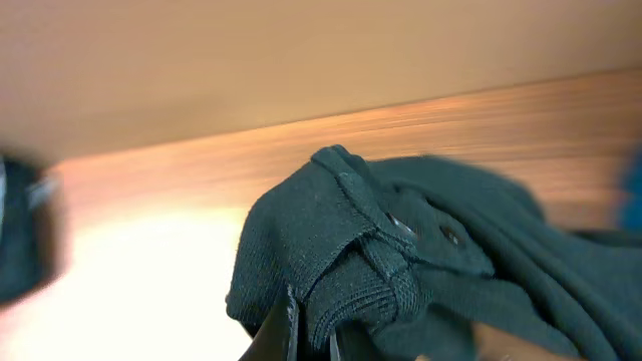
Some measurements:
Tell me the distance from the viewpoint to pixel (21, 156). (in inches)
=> Roughly 22.6 in from the viewpoint.
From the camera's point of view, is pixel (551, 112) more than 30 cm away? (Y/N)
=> Y
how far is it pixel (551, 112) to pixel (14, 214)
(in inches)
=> Somewhere around 32.1 in.
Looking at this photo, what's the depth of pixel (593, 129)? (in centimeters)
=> Maybe 42.7 cm.
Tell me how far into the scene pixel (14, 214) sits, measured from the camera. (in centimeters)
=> Looks like 50.3 cm.
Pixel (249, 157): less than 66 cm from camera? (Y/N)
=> Y
